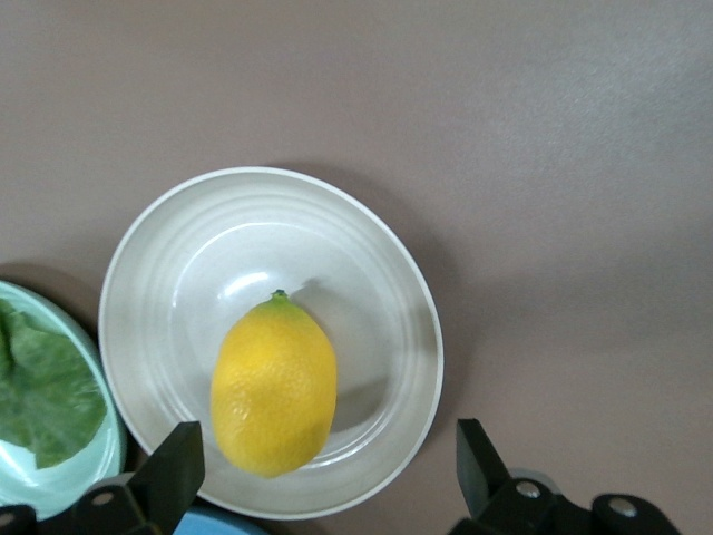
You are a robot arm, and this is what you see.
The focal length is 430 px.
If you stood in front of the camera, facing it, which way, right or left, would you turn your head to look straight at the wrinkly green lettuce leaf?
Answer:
right
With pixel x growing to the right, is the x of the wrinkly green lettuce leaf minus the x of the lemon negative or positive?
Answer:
negative
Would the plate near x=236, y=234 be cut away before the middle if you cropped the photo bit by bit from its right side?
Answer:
no
